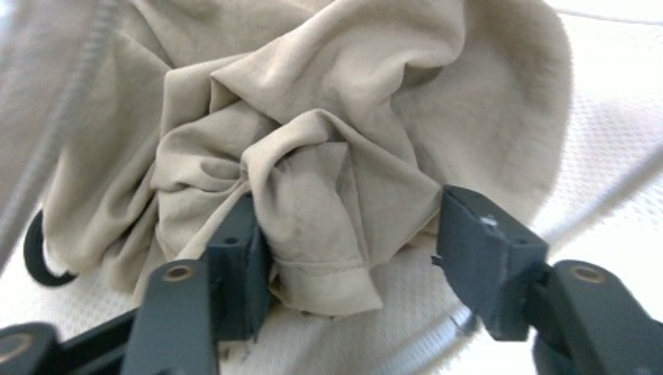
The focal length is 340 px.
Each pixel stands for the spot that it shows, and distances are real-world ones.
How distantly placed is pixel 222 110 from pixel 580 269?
94 mm

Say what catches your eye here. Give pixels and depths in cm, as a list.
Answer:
- beige garment (313, 157): 9.0 cm

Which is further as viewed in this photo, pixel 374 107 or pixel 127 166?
pixel 127 166

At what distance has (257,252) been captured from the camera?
0.078 m

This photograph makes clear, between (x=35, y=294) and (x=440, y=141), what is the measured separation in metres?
0.192

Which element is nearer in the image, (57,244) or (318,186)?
(318,186)

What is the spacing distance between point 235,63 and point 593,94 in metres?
0.199

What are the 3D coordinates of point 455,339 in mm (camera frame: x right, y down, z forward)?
(48, 59, 131)

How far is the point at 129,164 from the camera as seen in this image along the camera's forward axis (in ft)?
0.378

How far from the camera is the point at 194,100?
9.9 cm

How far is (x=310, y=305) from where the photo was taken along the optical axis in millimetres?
92

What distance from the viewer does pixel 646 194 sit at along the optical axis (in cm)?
15.6

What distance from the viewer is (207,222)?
9.3 centimetres

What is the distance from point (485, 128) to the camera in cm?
11.2

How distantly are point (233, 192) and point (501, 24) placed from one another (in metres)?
0.090

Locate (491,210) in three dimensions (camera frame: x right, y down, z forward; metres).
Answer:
(0.040, 0.006, 0.084)

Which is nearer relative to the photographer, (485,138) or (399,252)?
(485,138)

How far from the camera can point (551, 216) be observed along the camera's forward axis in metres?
0.156
